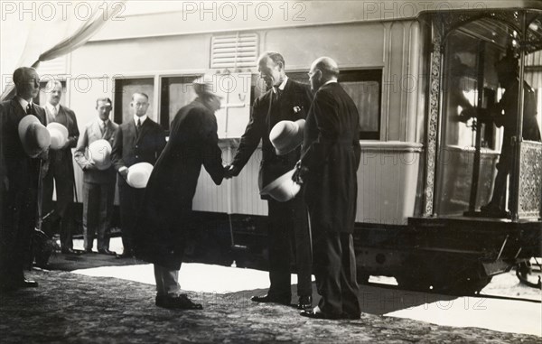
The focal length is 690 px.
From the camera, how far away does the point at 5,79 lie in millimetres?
5613

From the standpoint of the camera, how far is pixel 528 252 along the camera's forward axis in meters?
5.11

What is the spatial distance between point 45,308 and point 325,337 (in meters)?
2.06

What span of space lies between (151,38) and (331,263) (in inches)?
89.5

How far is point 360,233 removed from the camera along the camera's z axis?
188 inches

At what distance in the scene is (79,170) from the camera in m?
5.65

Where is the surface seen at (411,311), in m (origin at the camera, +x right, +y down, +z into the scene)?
(0.94, 0.93, 4.62)

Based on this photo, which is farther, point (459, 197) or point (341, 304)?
point (459, 197)

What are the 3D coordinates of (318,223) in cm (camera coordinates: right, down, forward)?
(31, 34, 449)

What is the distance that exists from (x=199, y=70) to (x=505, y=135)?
2352 mm

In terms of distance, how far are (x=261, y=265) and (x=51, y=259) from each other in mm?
1862

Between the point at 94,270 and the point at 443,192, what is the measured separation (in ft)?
9.20

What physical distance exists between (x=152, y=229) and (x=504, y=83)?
9.81 ft

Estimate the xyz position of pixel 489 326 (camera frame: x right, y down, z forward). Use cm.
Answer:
(139, 98, 439)

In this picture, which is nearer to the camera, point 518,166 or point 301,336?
point 301,336

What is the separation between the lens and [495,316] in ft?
14.9

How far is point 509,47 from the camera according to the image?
555 cm

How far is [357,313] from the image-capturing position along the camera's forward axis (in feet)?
14.5

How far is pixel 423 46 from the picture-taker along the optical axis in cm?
471

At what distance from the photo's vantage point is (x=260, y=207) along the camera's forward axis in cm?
493
